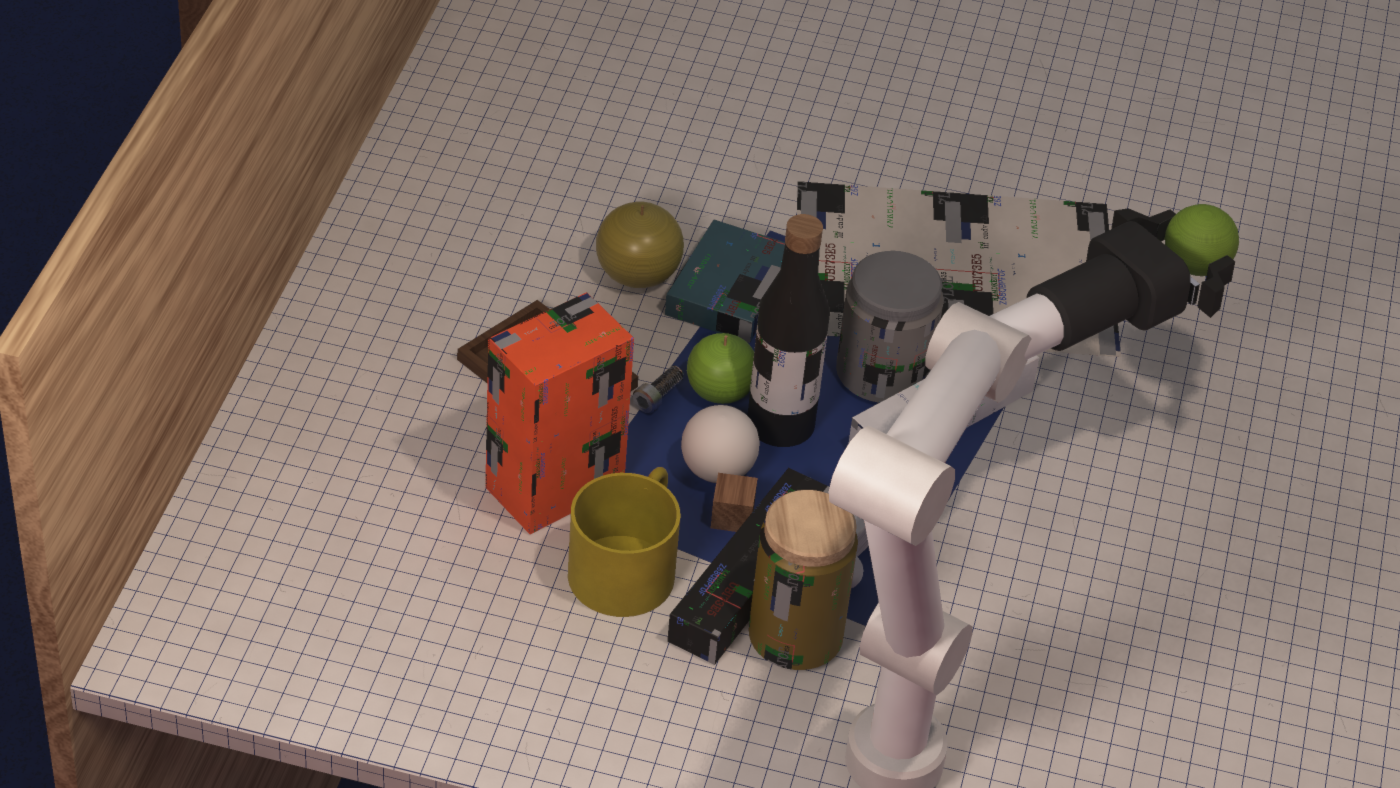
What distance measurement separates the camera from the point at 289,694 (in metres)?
2.332

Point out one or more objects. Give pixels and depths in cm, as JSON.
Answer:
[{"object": "ball", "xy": [720, 442], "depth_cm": 247.7}, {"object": "box", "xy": [556, 408], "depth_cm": 237.9}]

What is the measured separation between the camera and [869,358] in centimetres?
256.5

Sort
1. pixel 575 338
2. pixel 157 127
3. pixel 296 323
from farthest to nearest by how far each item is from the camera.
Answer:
pixel 296 323
pixel 575 338
pixel 157 127

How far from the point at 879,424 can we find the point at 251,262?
0.559 metres

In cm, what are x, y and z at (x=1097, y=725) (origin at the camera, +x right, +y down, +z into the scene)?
(31.9, 26.6, 236.3)

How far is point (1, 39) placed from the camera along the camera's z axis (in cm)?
421.1

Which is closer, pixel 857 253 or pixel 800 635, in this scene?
pixel 800 635

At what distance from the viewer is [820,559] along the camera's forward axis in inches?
90.02

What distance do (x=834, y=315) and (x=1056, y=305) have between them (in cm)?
35.7

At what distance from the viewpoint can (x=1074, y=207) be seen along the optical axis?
110.60 inches

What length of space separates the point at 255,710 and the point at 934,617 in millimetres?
556

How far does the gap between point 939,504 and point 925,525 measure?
0.061 feet

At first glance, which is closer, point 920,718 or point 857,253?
point 920,718

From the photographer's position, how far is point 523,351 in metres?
2.368

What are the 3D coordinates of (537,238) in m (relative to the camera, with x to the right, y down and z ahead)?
(-0.151, -0.144, 2.729)

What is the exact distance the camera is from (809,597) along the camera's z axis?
91.05 inches

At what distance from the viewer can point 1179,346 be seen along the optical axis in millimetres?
2683
